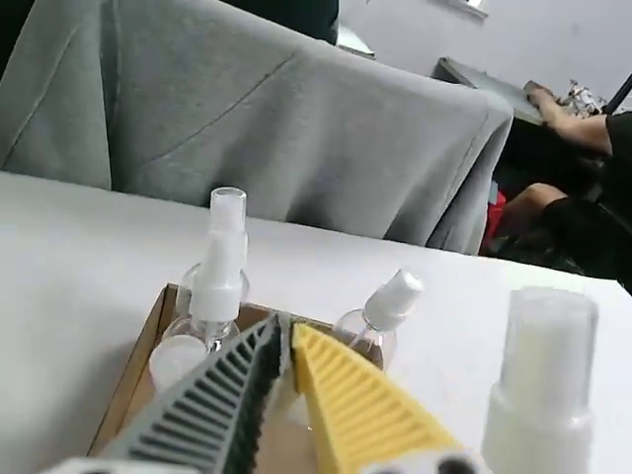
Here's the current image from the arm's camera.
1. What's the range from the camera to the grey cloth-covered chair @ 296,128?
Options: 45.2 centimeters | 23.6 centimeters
45.2 centimeters
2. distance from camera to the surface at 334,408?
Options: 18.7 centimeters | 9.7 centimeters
9.7 centimeters
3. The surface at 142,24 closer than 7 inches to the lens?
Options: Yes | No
No
